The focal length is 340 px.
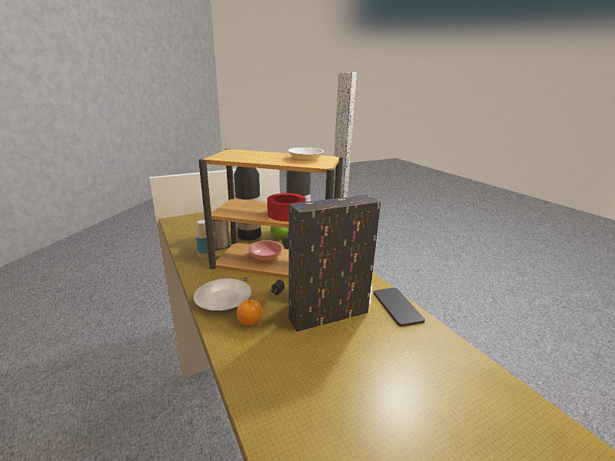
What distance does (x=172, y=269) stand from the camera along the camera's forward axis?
1.512 m

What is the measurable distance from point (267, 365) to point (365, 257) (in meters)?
0.315

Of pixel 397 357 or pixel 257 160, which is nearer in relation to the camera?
pixel 397 357

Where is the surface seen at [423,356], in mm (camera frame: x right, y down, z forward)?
(247, 268, 729)

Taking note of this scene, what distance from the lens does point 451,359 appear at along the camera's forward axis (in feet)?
2.370

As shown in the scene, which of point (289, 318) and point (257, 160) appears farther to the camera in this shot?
point (257, 160)

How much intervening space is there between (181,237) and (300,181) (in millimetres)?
477

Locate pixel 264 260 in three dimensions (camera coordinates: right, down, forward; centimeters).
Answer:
(-13.1, 9.1, 105.5)

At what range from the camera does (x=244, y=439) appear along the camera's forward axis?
55.1cm

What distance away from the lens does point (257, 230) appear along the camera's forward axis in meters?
1.241

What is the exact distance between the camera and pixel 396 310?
863 mm

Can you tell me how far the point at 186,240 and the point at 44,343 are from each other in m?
1.429

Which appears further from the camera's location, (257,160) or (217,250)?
(217,250)

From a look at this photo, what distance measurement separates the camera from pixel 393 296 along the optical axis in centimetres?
91.6

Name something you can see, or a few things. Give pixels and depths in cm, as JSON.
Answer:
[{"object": "box", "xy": [330, 259], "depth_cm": 75.0}, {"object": "bowl", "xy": [305, 150], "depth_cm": 98.3}]

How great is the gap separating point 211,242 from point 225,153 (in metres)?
0.264

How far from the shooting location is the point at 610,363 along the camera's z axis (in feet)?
6.296

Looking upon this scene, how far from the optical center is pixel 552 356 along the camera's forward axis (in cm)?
195.2
